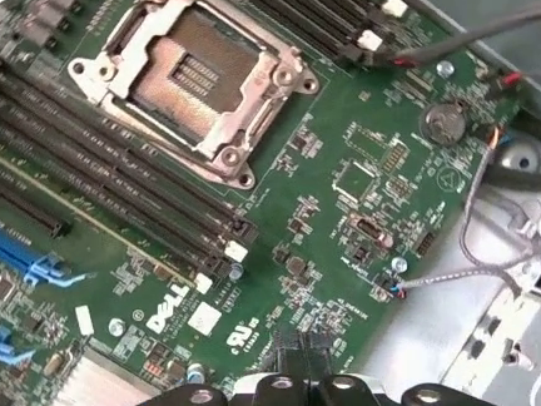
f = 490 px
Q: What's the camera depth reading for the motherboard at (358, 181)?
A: approx. 0.245 metres
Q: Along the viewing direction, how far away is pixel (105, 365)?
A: approx. 0.233 metres
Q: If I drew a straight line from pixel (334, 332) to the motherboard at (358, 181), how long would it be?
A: approx. 0.077 metres
